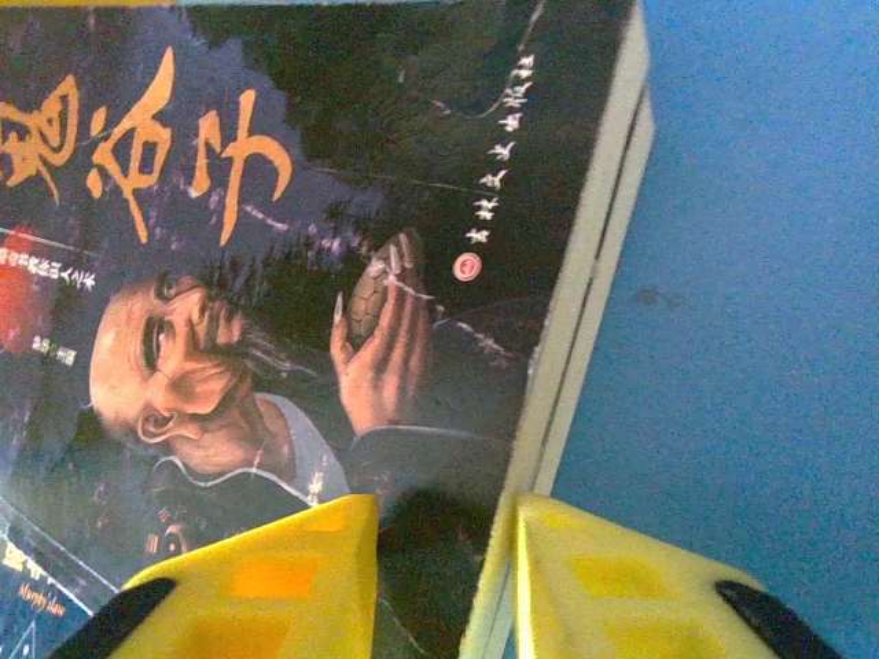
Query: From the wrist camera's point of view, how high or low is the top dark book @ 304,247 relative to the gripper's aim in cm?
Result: Jog 3.7 cm up.
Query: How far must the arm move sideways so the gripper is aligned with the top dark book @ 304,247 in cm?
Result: It comes to 2.9 cm left.
